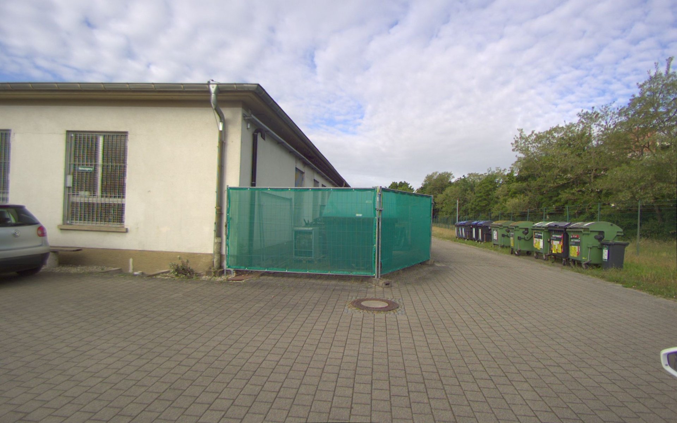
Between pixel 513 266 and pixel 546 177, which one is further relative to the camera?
pixel 546 177

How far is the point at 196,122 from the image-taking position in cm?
814

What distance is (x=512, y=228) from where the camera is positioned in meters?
14.7

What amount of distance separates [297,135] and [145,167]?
16.9 ft

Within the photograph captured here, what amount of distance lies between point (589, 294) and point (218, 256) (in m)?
7.82

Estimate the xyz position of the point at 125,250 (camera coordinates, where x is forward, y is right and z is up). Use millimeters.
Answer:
(8304, -5164, -833)

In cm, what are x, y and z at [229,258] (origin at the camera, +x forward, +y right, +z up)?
(805, -258, -98)

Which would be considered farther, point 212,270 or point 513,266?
point 513,266

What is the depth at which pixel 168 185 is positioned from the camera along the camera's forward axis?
8.20 m

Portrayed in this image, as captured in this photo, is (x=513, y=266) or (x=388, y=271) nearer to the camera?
(x=388, y=271)

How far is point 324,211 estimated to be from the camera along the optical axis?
783 centimetres

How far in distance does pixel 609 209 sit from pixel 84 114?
43847 millimetres

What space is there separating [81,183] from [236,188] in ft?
14.9

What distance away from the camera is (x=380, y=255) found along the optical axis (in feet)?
25.0

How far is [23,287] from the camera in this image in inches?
247

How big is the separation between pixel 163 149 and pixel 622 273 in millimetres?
11614

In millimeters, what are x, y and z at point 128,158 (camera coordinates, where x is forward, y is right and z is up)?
(8279, -5072, 1278)

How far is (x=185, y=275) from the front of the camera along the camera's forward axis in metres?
7.47

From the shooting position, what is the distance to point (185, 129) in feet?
26.8

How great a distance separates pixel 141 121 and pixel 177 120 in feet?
2.92

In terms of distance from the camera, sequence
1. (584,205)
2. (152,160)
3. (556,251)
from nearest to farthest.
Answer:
(152,160) < (556,251) < (584,205)

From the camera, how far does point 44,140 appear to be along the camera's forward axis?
852cm

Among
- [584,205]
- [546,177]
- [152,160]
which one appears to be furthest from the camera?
[546,177]
